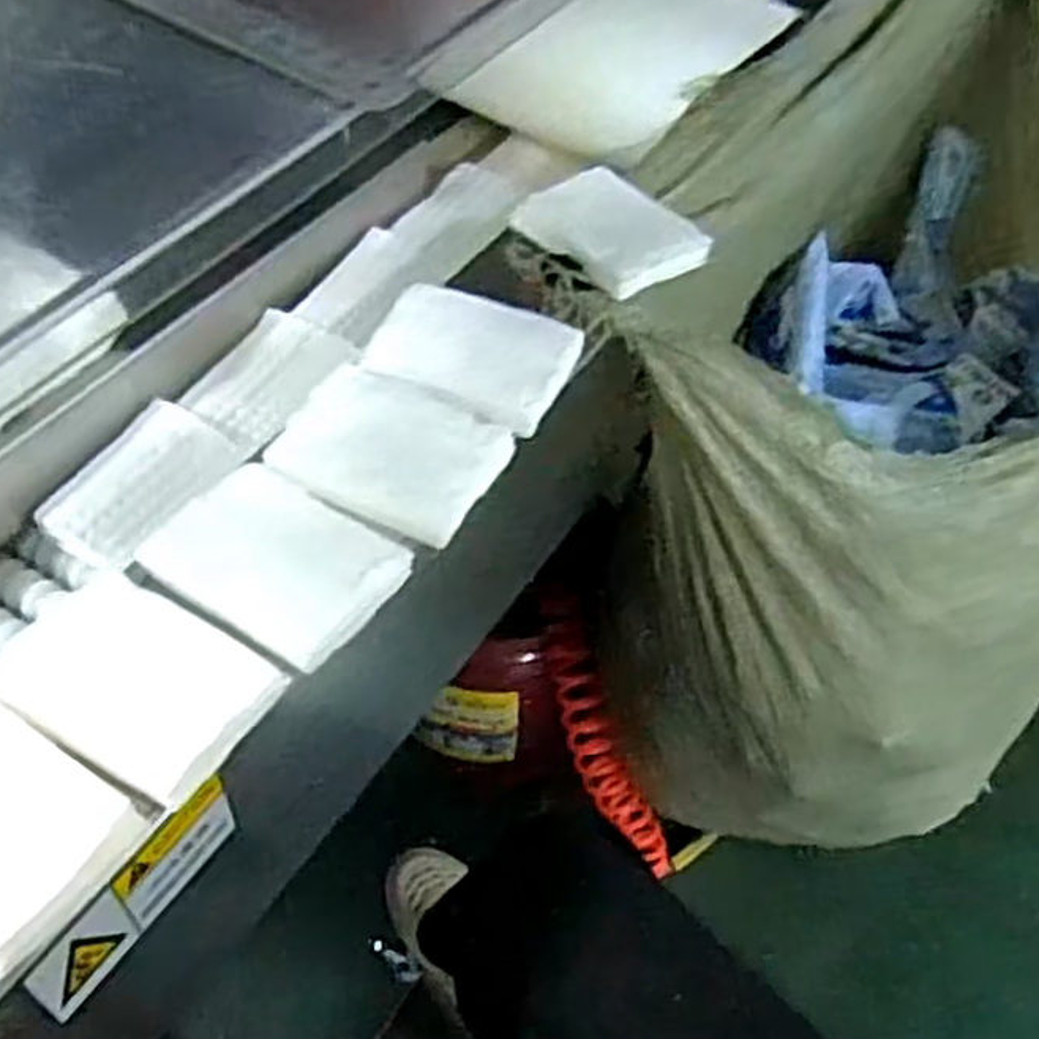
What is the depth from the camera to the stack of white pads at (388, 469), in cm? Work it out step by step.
Opposite edges: (297, 411), (482, 498)
True size parallel to the image plane ≈ 10.0 cm
Size in pixels = √((482 − 297)² + (498 − 411)²) = 204 px
Focal length ≈ 1060 px
Depth = focal length × true size ÷ size in pixels = 1060 × 10.0 ÷ 204 = 52.0 cm
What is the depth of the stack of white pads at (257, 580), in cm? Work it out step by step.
Opposite edges: (187, 505), (371, 620)
True size parallel to the image plane ≈ 9.7 cm
Size in pixels = √((371 − 187)² + (620 − 505)²) = 217 px
Depth = focal length × true size ÷ size in pixels = 1060 × 9.7 ÷ 217 = 47.4 cm
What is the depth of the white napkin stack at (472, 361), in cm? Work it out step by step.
Opposite edges: (388, 312), (561, 391)
True size parallel to the image plane ≈ 9.8 cm
Size in pixels = √((561 − 388)² + (391 − 312)²) = 190 px
Depth = focal length × true size ÷ size in pixels = 1060 × 9.8 ÷ 190 = 54.7 cm
